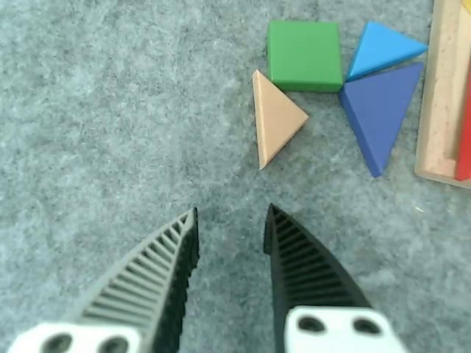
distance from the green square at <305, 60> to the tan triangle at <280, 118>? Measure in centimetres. Roughly 3.3 cm in a straight line.
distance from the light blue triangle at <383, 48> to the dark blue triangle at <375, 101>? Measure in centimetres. Roughly 3.0 cm in a straight line.
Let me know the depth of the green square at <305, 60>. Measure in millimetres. The depth is 161 mm.
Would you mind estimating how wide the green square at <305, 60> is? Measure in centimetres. It's about 3.5 cm across.
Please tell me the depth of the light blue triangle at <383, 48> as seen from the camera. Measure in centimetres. Estimated at 16.8 cm.
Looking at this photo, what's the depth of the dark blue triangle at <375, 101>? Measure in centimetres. It's 16.2 cm away.
